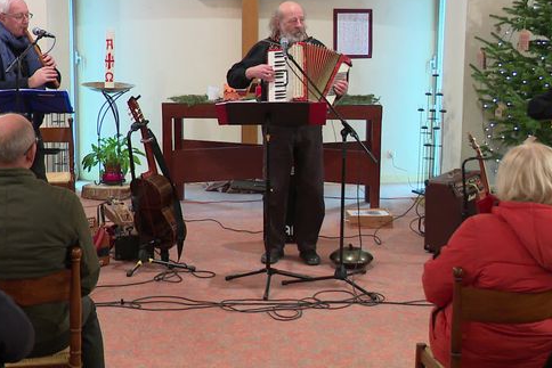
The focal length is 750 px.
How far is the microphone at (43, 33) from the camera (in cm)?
413.3
